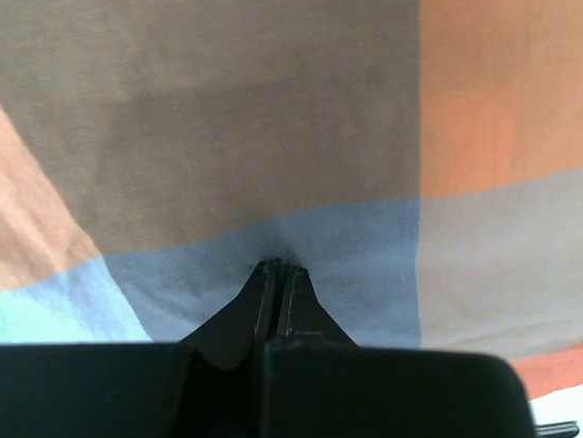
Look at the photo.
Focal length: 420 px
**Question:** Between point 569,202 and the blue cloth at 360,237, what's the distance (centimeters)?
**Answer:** Approx. 7.2 cm.

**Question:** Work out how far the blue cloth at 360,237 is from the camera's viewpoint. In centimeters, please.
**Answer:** Approx. 13.5 cm.

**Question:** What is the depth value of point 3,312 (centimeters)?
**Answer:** Approx. 13.3 cm.

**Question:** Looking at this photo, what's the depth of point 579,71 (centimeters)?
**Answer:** Approx. 11.1 cm.

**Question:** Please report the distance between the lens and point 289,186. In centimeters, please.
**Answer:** Approx. 12.2 cm.

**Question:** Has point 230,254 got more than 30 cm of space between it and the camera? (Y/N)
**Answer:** N.

